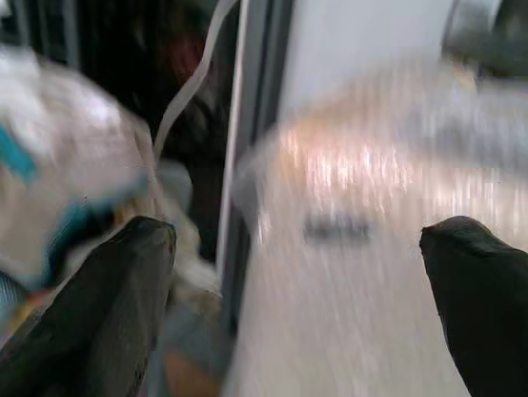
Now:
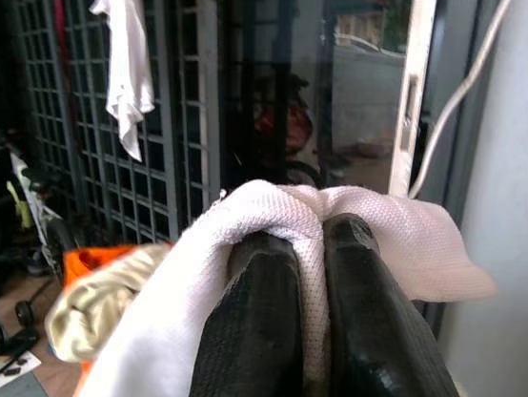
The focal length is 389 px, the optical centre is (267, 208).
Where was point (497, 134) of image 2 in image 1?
[302, 65]
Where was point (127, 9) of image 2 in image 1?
out of view
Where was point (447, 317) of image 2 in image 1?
hidden
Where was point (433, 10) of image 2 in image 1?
out of view
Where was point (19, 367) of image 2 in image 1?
out of view
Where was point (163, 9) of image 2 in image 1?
out of view
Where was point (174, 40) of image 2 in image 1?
out of view
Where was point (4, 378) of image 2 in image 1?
out of view
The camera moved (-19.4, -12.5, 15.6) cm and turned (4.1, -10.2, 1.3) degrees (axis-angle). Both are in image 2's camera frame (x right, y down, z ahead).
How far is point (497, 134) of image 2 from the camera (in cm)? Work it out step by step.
In image 1: (302, 65)
Lens distortion: small
Corrected for the turn = (302, 65) rotated by (-4.1, 10.2, -1.3) degrees = (369, 90)
Disparity in x = 369 - 497 = -128 px
Pixels from centre = 369 - 267 = 102 px
Depth = (focal length · move right - pixels from centre · move ahead) / disparity = (389 · (-19.4) - 102 · 15.6) / (-128) = (-7546.6 - 1591.2) / (-128) = -9137.8 / (-128) = 71.4 cm
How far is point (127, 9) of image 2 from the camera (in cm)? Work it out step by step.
In image 1: out of view, so can't triangulate
Estimated depth ≈ 114.0 cm
